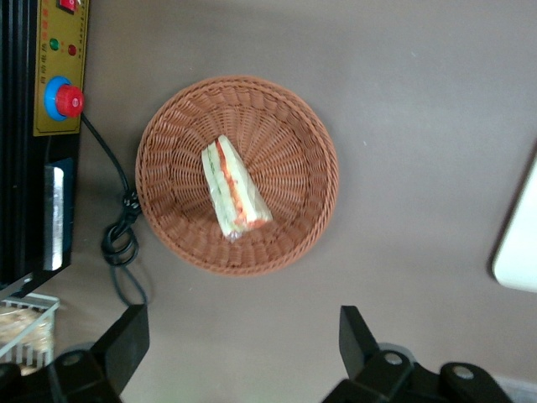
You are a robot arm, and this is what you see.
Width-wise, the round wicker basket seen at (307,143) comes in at 11.5 in.
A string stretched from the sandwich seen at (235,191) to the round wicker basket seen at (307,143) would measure 5.3 in.
